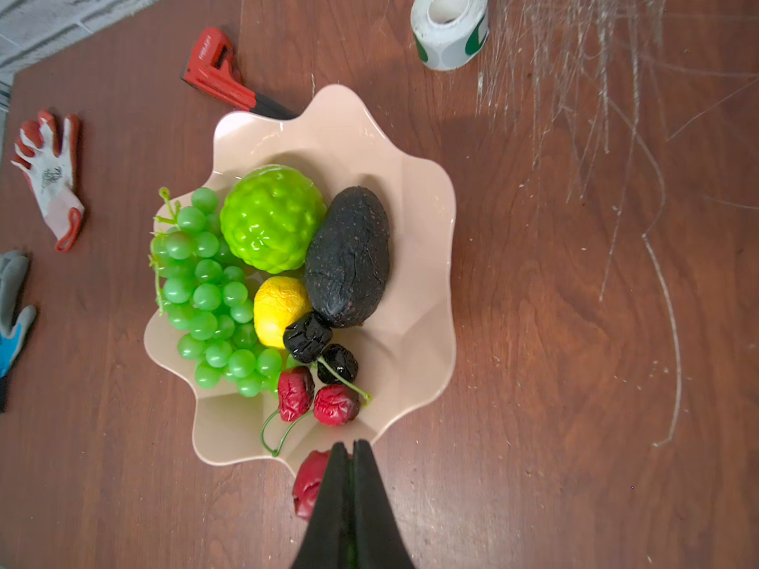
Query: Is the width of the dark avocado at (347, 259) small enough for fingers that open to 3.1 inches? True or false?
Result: True
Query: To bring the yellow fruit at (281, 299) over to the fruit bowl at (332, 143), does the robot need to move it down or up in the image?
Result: up
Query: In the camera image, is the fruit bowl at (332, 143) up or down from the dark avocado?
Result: up
